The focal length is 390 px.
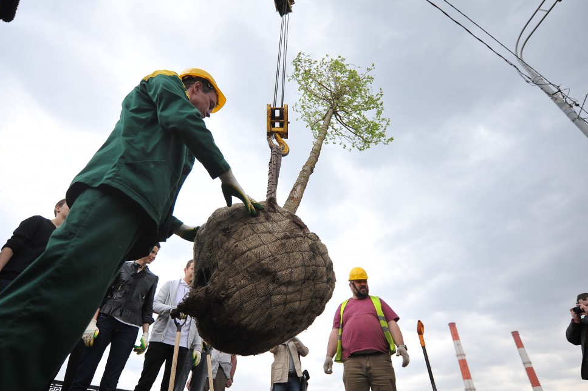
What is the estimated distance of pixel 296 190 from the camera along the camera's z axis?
796 centimetres

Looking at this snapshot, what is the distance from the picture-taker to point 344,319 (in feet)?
17.8

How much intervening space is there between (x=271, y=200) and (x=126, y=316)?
9.18 ft

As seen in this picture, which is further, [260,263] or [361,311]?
[361,311]

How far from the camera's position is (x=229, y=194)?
2297mm

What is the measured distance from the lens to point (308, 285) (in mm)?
2238

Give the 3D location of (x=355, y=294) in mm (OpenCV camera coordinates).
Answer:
(877, 1427, 5590)

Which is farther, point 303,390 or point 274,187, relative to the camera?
point 303,390

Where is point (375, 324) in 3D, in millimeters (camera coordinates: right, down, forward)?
(1052, 1674, 5042)

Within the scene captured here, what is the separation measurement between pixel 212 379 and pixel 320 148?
5.48 metres

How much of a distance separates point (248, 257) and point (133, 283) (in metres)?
3.17

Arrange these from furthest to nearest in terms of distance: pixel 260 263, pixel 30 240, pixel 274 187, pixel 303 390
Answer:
pixel 303 390
pixel 30 240
pixel 274 187
pixel 260 263

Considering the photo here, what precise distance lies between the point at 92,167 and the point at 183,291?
3.85 meters

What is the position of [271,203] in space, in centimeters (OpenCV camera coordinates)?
(-15, 5, 259)

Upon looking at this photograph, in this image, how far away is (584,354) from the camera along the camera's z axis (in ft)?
15.6

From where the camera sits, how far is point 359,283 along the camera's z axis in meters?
5.60

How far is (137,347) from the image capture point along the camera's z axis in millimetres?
5116

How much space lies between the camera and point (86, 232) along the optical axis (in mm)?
1637

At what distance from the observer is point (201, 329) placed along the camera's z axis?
7.61 ft

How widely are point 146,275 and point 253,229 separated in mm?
3159

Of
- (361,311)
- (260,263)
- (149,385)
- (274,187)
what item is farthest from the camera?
(361,311)

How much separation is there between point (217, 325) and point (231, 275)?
317 mm

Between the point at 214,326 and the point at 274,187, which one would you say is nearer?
the point at 214,326
